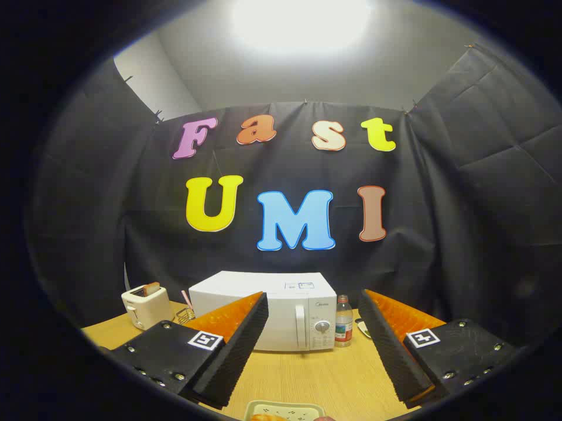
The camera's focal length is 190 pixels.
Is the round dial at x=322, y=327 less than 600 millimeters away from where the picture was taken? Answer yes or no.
yes
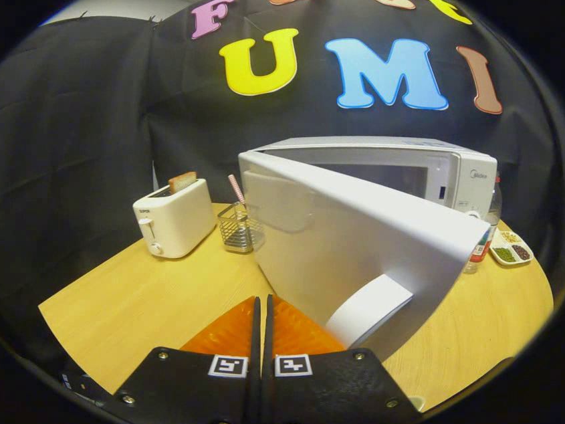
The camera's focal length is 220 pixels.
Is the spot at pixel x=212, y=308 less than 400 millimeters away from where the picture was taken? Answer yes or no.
yes
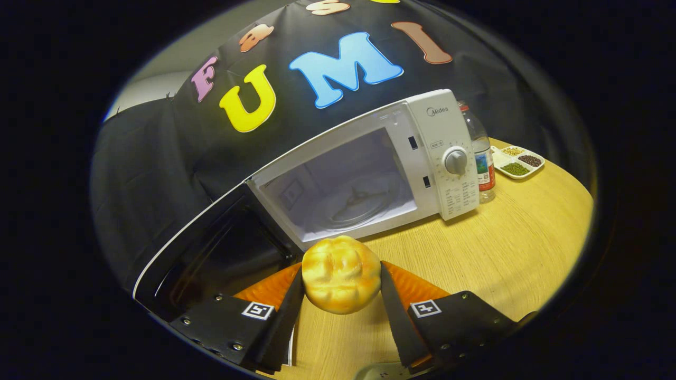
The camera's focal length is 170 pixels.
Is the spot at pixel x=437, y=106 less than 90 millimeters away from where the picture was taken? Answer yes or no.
no
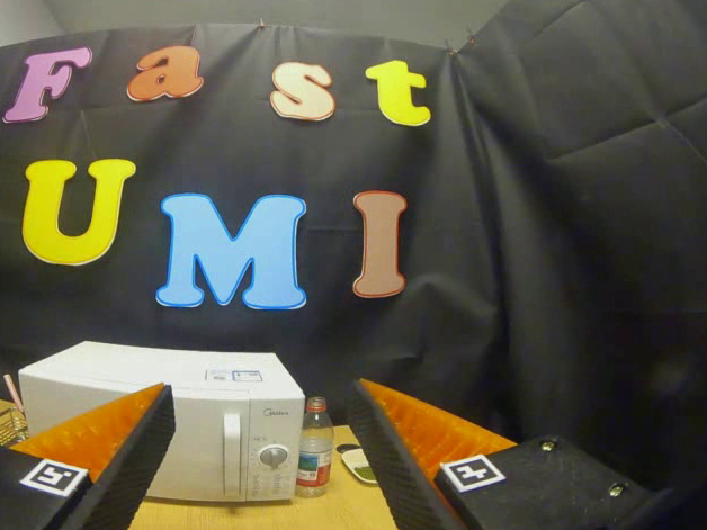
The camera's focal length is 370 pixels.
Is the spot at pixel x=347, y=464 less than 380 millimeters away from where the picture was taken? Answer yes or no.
no
